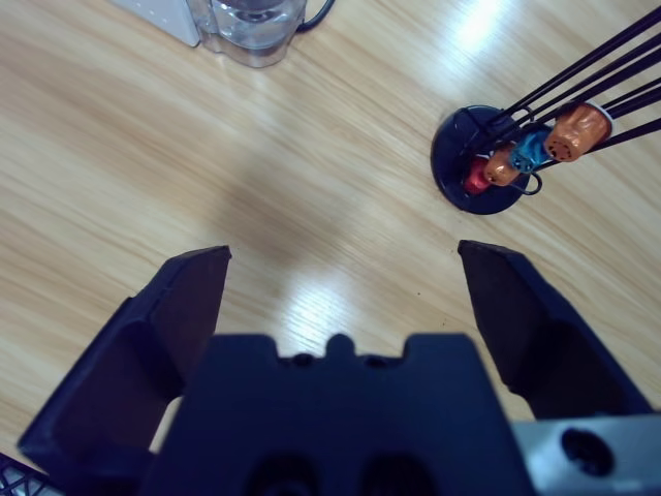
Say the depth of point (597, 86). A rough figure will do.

Estimated at 17 cm.

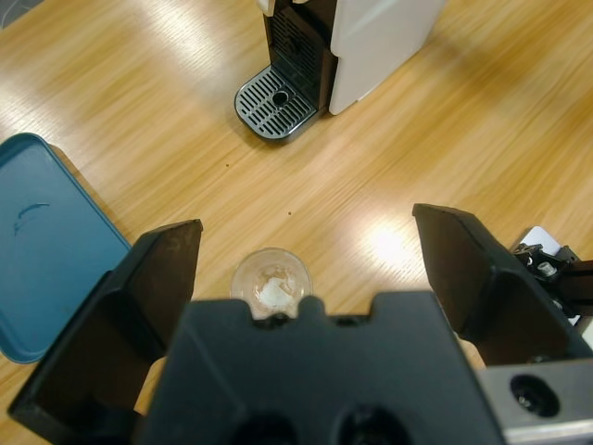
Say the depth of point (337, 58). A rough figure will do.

Estimated at 26 cm.

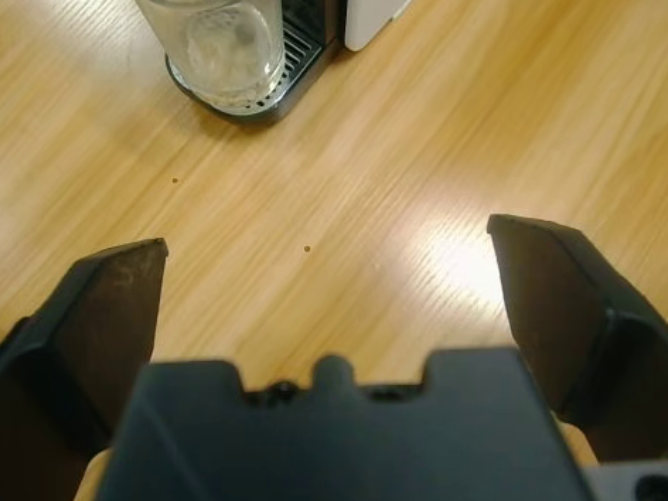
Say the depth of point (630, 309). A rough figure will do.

Estimated at 7 cm.

